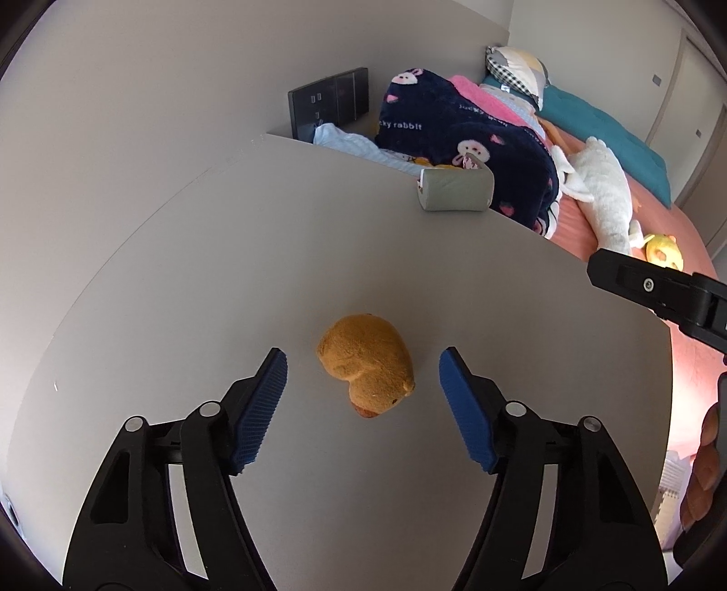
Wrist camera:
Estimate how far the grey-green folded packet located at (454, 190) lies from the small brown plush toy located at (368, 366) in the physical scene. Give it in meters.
0.143 m
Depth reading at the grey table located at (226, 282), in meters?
0.163 m
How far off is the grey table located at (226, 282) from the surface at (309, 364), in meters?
0.077 m
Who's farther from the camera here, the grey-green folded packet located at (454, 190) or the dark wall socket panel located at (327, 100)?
the dark wall socket panel
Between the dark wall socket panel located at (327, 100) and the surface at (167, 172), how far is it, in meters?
0.236 m
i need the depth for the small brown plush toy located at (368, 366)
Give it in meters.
0.111 m
